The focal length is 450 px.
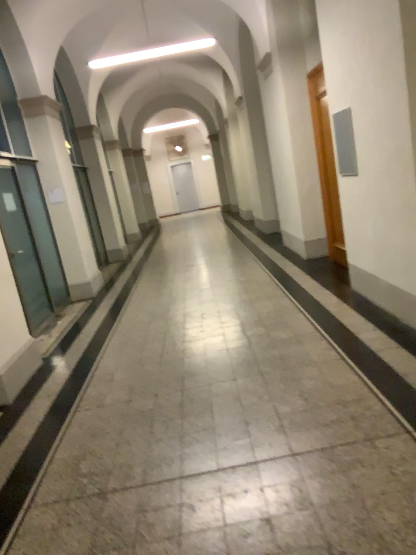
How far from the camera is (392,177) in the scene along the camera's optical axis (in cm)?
344

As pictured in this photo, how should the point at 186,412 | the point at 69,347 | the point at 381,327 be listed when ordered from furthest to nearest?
1. the point at 69,347
2. the point at 381,327
3. the point at 186,412

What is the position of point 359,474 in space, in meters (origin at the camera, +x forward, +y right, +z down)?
(2.13, 0.72, 0.95)

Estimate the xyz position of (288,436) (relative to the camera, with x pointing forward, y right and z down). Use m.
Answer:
(2.53, 0.45, 0.92)

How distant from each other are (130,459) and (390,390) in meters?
1.62

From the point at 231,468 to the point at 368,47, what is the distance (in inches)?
123

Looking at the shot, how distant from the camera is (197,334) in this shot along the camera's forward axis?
14.7 ft

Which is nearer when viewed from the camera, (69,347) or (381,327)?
(381,327)

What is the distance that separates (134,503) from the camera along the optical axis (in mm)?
2234

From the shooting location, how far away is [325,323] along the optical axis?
407 cm

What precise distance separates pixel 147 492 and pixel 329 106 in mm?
3933

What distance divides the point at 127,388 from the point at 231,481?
1.52m

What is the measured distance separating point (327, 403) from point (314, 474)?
2.17 feet

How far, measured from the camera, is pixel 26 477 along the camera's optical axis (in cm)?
265

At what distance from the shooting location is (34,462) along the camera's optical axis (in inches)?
109

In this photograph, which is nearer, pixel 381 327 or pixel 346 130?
pixel 381 327

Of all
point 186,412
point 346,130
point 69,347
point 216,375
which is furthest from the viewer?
point 69,347

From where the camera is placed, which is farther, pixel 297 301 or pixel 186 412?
pixel 297 301

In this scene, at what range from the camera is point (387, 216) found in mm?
3631

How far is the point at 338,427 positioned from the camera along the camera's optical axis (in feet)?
8.29

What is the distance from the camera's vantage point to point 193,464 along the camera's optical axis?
2447 mm

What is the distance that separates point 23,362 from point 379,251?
131 inches

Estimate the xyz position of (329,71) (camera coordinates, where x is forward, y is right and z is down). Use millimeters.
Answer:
(4391, 1185, -1934)
